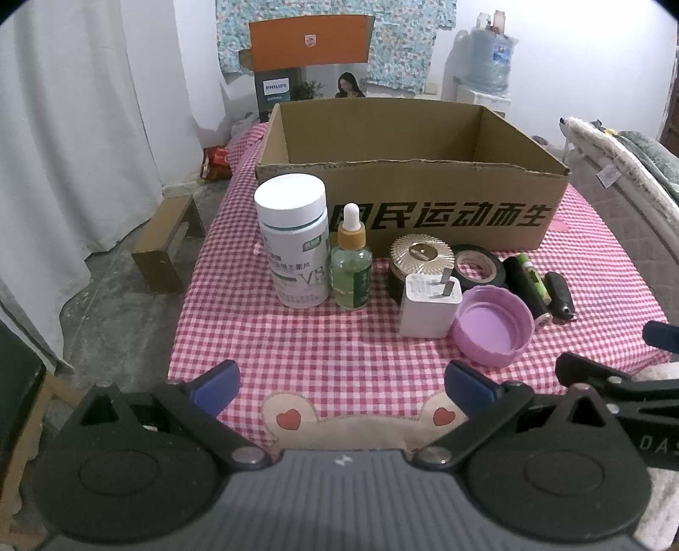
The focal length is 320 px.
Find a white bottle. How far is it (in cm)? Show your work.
Position in the image: (295, 245)
Opposite edges: (263, 244), (328, 238)
Span in pixels = sqrt((328 - 263)^2 + (244 - 238)^2) = 65 px
Real span: about 4.7 cm
Depth = focal length * real span / span in pixels = 320 * 4.7 / 65 = 23.1 cm
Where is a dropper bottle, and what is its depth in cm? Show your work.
Position in the image: (350, 272)
Opposite edges: (330, 256), (371, 256)
Span in pixels = 371 - 330 = 41 px
Real span: about 3.1 cm
Depth = focal length * real span / span in pixels = 320 * 3.1 / 41 = 24.2 cm
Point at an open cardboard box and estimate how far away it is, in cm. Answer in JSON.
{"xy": [425, 204], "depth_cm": 26.4}
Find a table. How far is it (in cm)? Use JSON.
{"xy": [262, 340], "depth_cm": 25.0}
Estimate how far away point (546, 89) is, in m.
1.432
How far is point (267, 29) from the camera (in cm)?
80.4
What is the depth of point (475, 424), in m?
0.066
